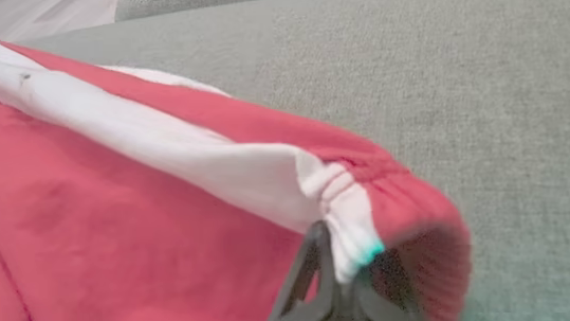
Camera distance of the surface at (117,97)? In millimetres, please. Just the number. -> 181
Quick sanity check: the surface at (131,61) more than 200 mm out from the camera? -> yes
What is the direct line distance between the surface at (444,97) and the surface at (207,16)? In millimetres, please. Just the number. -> 197
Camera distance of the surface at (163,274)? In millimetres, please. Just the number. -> 136
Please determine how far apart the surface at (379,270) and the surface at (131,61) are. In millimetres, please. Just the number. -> 235
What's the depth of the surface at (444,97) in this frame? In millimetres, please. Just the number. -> 178
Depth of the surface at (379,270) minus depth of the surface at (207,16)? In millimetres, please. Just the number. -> -247
